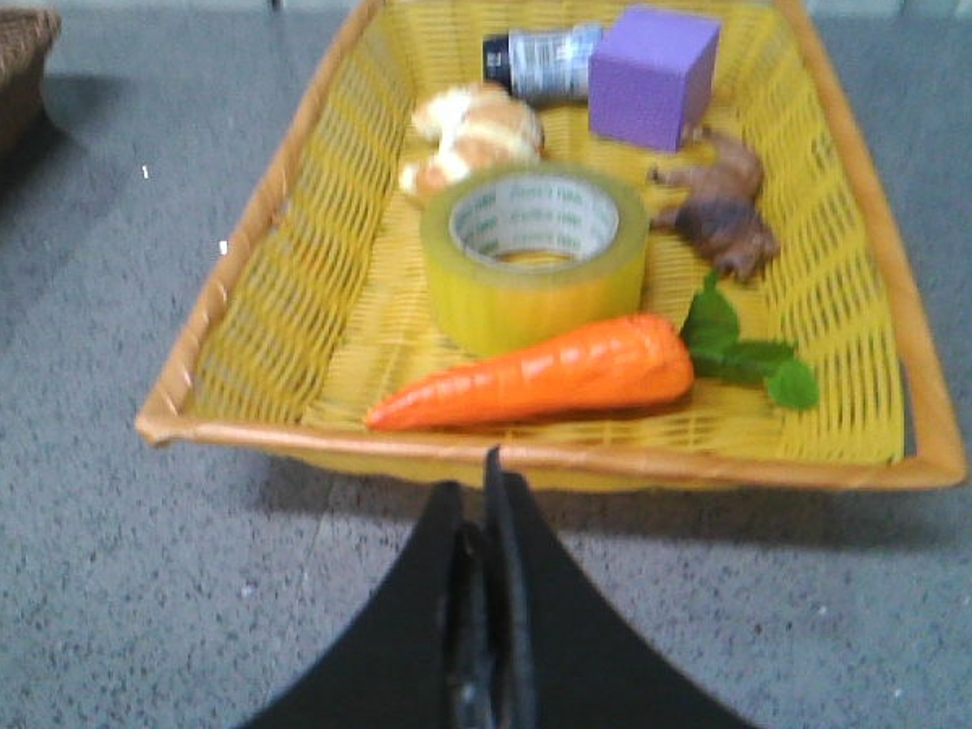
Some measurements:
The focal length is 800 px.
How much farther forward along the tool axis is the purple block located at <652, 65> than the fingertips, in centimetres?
38.2 centimetres.
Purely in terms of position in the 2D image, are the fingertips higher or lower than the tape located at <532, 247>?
Lower.
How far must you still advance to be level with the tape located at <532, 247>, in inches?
12.8 inches.
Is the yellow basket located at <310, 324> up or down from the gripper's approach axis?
Down.
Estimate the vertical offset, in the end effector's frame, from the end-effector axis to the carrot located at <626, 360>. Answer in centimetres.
Down 6.0 centimetres.
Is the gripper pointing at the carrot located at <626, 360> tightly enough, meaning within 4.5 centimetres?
No.
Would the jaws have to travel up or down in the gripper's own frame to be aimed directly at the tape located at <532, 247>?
Down.
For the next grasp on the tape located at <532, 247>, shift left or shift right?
Right.
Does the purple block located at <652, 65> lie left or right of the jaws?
Right.
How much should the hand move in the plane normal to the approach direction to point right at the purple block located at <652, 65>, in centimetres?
Right 10.1 centimetres, then up 4.7 centimetres.
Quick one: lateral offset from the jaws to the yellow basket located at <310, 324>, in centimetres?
Left 7.9 centimetres.
